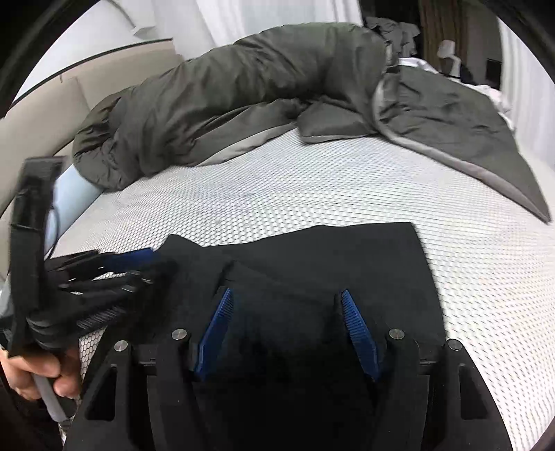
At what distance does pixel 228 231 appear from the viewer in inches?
10.71

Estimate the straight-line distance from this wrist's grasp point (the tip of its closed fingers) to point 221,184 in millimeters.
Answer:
290

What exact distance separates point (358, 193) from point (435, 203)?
0.121 metres

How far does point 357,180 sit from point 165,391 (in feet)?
1.113

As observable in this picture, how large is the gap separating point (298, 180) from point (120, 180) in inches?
20.88

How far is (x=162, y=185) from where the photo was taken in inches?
16.51

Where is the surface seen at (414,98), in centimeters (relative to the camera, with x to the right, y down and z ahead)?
(36.0, -38.0, 41.7)

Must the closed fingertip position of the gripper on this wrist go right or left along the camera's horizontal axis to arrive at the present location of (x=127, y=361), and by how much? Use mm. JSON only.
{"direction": "left", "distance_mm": 53}

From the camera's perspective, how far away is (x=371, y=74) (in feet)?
1.220

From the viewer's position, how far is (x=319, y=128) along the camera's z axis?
42.9cm

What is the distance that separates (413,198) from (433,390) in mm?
280

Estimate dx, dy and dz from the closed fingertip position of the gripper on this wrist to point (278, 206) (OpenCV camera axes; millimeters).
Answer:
(-9, -76, 163)

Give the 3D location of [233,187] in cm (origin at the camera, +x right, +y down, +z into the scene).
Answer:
(-8.5, -8.2, 34.9)

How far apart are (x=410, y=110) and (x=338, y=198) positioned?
37.1 cm

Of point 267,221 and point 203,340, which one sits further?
point 267,221

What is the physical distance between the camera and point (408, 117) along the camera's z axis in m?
0.383

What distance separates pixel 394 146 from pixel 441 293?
0.346 metres

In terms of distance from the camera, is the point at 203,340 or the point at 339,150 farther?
the point at 339,150

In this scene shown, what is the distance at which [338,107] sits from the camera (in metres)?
0.444

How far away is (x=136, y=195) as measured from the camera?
1.411 ft

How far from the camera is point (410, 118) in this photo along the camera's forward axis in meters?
0.380

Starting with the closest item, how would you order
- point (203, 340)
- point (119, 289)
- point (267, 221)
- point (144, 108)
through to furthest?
point (203, 340) < point (119, 289) < point (267, 221) < point (144, 108)

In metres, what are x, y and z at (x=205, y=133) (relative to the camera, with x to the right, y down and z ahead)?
(-0.189, -0.244, 0.443)

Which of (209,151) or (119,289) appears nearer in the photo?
(119,289)

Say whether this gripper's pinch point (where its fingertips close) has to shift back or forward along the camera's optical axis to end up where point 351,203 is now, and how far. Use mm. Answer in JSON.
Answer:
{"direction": "forward", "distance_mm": 148}

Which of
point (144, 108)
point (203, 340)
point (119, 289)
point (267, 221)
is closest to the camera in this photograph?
point (203, 340)

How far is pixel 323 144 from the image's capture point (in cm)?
42.6
